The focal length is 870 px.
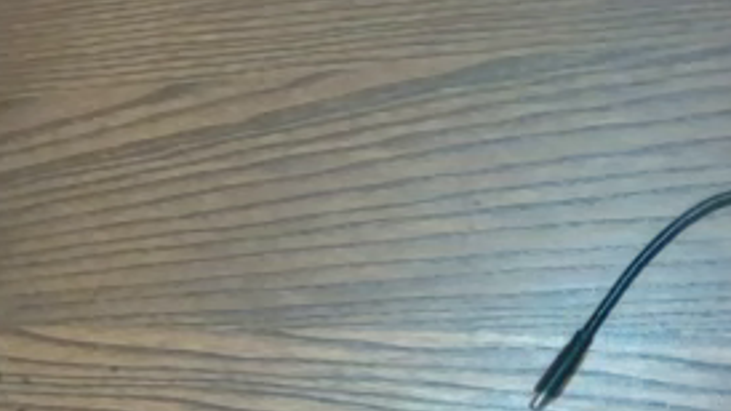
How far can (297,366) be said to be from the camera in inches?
14.62

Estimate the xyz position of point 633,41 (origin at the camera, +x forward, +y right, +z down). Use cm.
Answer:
(36.9, 11.1, -6.8)

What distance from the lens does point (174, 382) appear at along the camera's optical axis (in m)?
0.386

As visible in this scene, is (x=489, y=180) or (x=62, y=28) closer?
(x=489, y=180)

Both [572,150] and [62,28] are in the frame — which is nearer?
[572,150]

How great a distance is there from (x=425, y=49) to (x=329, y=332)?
0.437 feet

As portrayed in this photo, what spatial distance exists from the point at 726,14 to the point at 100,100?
29.1 cm

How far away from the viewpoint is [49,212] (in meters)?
0.429

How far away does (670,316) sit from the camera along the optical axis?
335 mm

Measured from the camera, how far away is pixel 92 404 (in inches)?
15.51

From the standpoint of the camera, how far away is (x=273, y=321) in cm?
38.0

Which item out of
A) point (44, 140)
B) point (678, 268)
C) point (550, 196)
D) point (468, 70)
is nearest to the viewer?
point (678, 268)

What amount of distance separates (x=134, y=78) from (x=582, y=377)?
0.846ft

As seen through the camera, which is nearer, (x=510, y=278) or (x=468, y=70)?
(x=510, y=278)

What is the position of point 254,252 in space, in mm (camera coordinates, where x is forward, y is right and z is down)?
(392, -50, 22)

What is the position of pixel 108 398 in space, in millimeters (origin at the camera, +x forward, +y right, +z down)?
(393, -119, 90)

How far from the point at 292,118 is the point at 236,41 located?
52 mm

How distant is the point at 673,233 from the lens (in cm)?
34.3

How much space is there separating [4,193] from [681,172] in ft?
1.061

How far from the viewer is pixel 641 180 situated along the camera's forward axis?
0.353 meters

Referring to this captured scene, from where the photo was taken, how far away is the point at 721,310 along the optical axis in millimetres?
331

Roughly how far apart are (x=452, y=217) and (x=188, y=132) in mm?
137

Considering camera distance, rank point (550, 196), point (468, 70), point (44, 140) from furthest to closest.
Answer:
1. point (44, 140)
2. point (468, 70)
3. point (550, 196)
